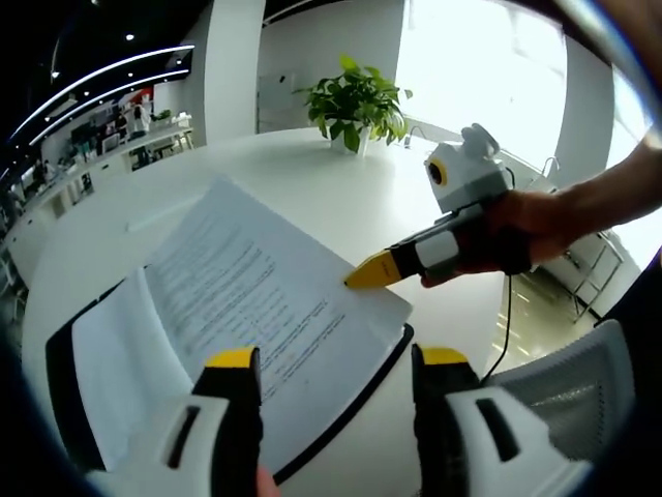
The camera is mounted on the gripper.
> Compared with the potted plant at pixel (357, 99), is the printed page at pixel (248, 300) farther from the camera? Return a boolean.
False
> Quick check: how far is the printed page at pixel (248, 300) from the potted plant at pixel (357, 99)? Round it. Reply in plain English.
Roughly 66 cm.
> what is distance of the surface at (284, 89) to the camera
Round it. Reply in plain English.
249 cm from the camera.
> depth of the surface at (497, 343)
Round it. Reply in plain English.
101 cm.
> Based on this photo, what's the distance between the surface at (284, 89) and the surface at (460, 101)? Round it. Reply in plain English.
Best guess: 235 cm.
